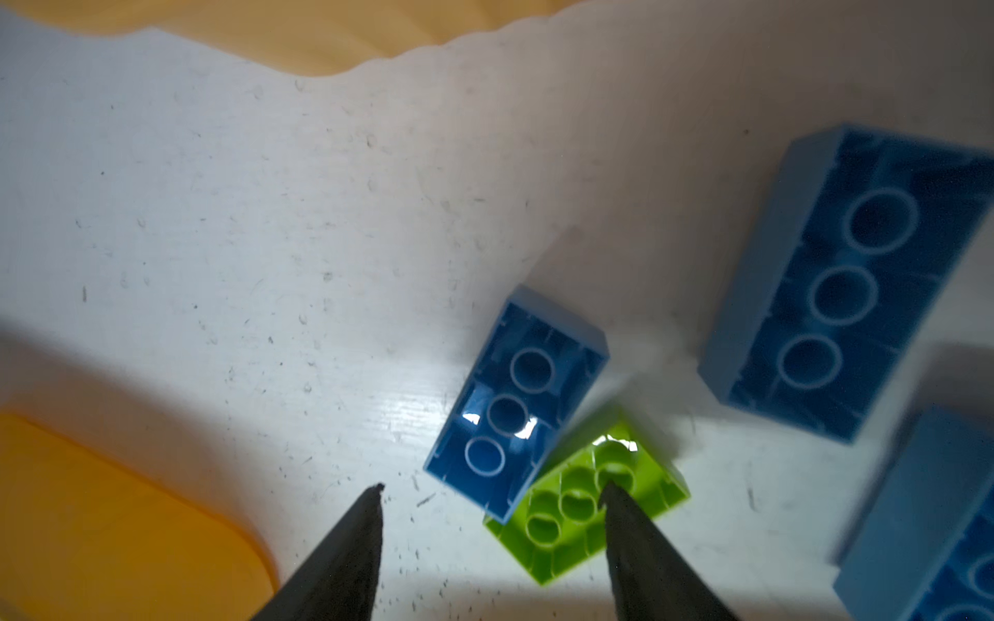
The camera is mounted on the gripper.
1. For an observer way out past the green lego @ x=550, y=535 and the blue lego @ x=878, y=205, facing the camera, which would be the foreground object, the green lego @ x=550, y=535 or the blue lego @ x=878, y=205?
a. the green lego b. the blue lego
a.
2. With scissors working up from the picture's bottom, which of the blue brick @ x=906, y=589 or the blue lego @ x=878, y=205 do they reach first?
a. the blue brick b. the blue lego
a.
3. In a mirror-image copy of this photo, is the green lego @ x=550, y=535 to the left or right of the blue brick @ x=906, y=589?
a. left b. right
b.
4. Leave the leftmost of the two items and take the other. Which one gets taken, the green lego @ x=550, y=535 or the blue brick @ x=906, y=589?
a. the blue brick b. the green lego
a.
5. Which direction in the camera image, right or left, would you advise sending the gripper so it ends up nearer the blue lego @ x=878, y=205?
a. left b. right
b.
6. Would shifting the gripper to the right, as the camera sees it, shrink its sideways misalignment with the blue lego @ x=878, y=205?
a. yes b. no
a.
